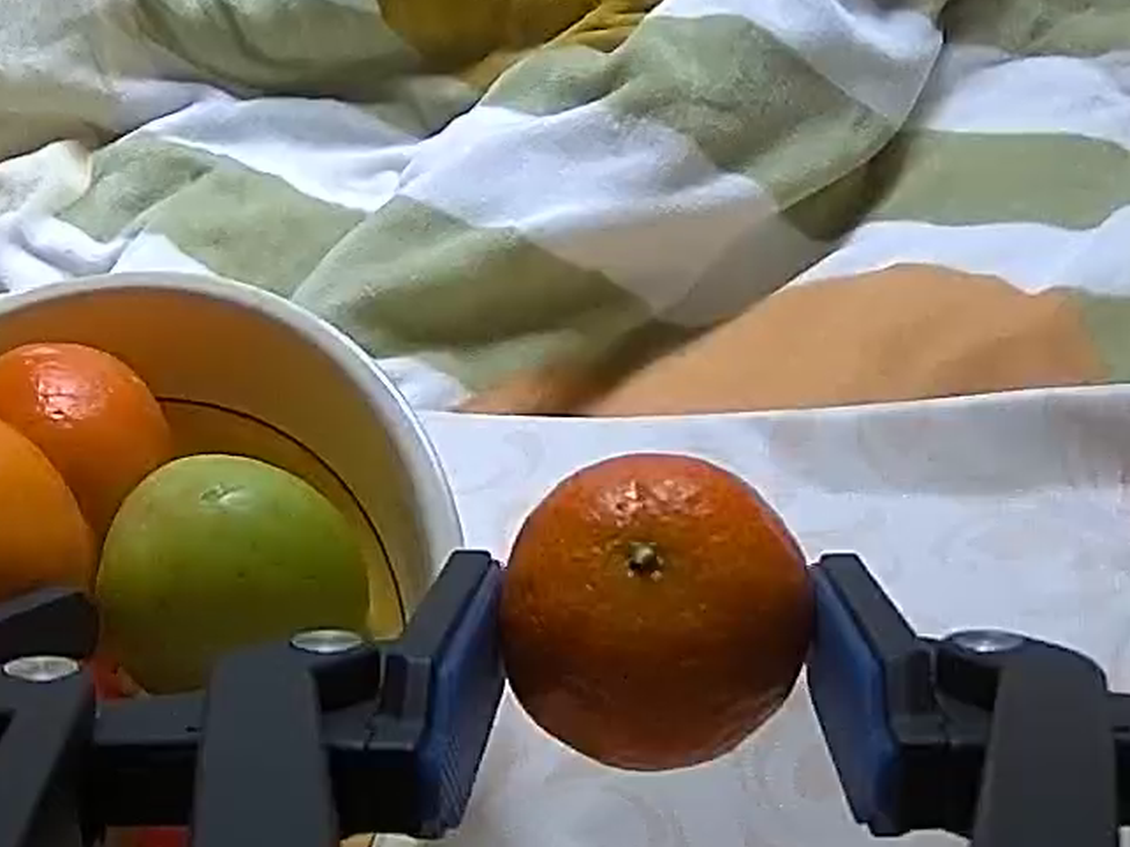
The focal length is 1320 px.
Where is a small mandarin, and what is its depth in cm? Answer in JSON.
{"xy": [657, 610], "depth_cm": 12.2}
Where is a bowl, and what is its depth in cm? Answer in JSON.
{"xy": [314, 354], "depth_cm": 27.0}
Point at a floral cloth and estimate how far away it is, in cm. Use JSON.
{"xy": [1071, 495], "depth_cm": 26.3}
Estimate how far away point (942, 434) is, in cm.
28.2
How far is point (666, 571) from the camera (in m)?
0.123
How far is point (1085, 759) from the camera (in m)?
0.079
